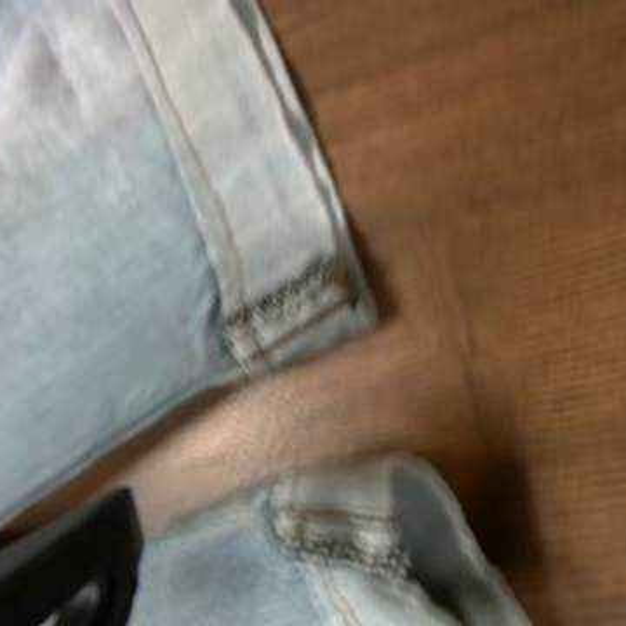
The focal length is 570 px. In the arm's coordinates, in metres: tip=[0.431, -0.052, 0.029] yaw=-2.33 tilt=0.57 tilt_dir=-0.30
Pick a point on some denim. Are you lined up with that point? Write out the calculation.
Denim: pixel (103, 266)
Going straight down, the gripper lands at: (440, 474)
Error right in the picture ~ -0.102 m
Error up in the picture ~ 0.052 m
Picture right, in the arm's axes = (cos(yaw), sin(yaw)) = (cos(-2.33), sin(-2.33)) = (-0.688, -0.725)
Picture up, in the arm's axes = (-sin(yaw), cos(yaw)) = (0.725, -0.688)
Move = error right * picture right + error up * picture up = -0.102 * (-0.688, -0.725) + 0.052 * (0.725, -0.688) = (0.108, 0.038) m
New position = tip + move = (0.431, -0.052) + (0.108, 0.038) = (0.539, -0.014) m
Length of the move = sqrt(0.108**2 + 0.038**2) = 0.114 m
Lined up (within 0.02 m)? 0.114 >= 0.02, so no
